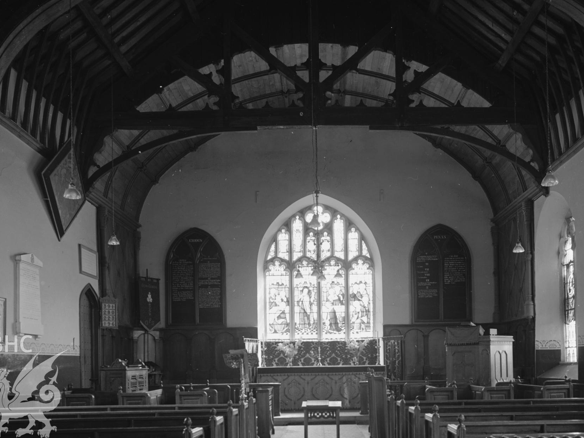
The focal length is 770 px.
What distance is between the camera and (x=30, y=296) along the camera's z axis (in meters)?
10.9

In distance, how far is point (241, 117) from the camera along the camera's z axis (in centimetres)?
1284

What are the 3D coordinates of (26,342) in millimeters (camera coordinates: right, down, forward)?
(-3696, 1714, 10752)

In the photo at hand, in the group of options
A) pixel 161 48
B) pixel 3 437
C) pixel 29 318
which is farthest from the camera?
pixel 161 48

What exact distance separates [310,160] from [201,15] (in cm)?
577

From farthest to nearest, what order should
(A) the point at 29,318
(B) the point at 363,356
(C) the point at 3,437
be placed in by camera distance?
(B) the point at 363,356 > (A) the point at 29,318 > (C) the point at 3,437

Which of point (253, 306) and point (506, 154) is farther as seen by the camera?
point (253, 306)

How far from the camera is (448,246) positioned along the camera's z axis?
58.0 ft

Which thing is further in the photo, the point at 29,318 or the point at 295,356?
the point at 295,356

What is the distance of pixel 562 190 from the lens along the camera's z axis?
41.1 feet

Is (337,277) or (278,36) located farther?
(337,277)

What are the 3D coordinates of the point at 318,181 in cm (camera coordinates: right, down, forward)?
(62, -89, 1800)

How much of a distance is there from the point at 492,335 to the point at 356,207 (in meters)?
6.27

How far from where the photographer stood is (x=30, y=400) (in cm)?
1044

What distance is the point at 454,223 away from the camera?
17.7m

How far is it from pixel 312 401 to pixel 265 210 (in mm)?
8553

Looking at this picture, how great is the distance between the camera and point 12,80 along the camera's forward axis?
34.9 feet

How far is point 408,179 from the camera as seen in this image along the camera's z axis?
1787 centimetres

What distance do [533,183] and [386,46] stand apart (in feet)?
12.2

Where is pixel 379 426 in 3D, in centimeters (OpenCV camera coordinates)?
(121, 287, 1059)

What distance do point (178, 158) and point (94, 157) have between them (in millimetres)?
4198

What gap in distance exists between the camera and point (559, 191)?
12646mm

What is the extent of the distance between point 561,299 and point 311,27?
6.82 m
